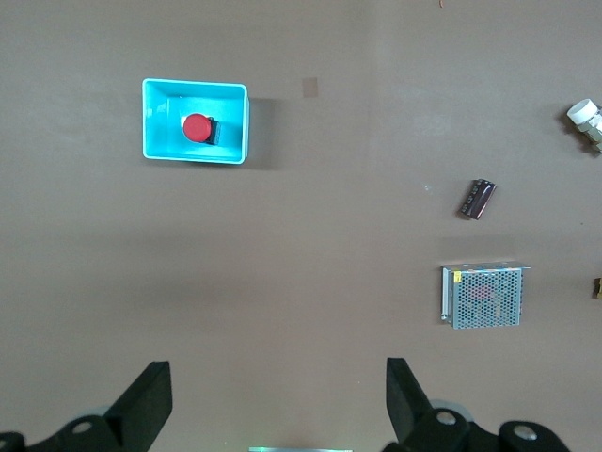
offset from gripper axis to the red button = left 135 mm, up 176 mm
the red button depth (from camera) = 497 mm
